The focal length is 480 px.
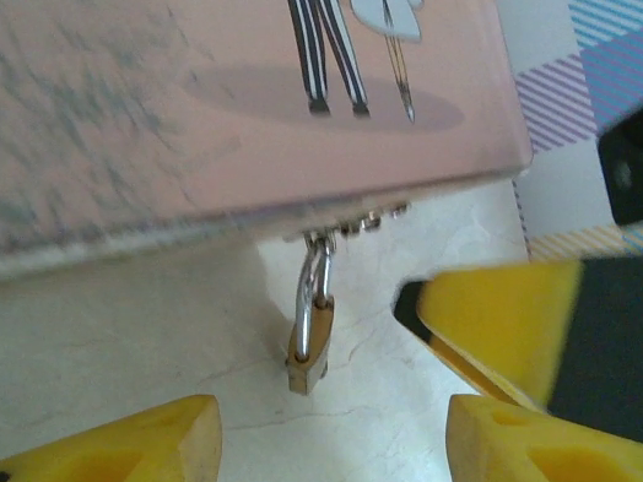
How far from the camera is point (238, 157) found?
7.1cm

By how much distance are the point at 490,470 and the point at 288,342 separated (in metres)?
0.124

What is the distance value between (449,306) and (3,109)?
4.08 inches

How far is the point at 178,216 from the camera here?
62 millimetres

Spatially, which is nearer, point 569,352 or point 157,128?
point 157,128

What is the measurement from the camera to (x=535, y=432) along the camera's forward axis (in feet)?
0.238

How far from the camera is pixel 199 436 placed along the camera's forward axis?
0.079 metres

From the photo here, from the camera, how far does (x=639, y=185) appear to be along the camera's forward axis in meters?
0.171

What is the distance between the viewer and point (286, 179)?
7.9cm

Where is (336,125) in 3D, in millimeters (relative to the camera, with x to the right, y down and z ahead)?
(3, -22, 92)

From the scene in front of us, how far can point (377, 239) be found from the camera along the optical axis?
25.8cm

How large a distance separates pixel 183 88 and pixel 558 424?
0.248ft

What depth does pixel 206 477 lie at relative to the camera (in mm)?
83

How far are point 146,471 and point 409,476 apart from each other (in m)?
0.209

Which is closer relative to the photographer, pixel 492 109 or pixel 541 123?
pixel 492 109

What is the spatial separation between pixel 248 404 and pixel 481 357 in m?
0.092

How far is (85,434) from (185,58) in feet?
0.190

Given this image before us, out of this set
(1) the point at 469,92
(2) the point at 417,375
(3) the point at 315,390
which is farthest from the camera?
(2) the point at 417,375

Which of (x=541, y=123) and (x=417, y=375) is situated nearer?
(x=417, y=375)

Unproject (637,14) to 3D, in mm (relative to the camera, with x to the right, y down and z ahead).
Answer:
(297, -213, 442)

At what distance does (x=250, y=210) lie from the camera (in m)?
0.071

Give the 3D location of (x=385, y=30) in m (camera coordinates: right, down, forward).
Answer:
(0.016, -0.051, 0.116)

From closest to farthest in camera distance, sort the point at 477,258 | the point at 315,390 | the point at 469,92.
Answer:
the point at 469,92 < the point at 315,390 < the point at 477,258
